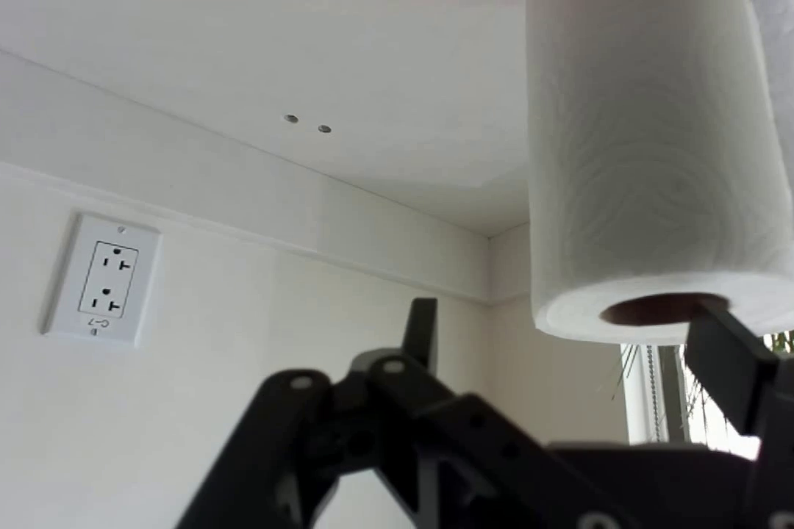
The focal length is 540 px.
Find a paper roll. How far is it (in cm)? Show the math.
Position in the image: (662, 197)
Edge pixels: (532, 173), (783, 168)
Span in pixels = √((783 − 532)² + (173 − 168)²) = 251 px
Real span ≈ 7.3 cm
Distance = focal length × real span ÷ span in pixels = 540 × 7.3 ÷ 251 = 15.7 cm
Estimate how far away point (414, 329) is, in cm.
13.7
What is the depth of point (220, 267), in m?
0.56
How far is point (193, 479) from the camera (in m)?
0.50
